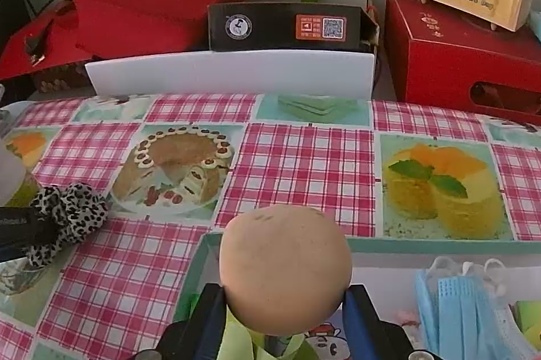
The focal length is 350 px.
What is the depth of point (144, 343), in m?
0.208
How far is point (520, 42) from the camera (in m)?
0.385
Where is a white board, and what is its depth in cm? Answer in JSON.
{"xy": [232, 73], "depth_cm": 40.2}
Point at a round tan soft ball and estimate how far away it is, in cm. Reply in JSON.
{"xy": [286, 269], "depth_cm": 11.3}
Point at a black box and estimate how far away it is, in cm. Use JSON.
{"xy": [286, 28], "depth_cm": 36.5}
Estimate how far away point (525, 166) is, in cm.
27.8
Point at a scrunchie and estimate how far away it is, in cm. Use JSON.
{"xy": [69, 210], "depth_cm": 25.1}
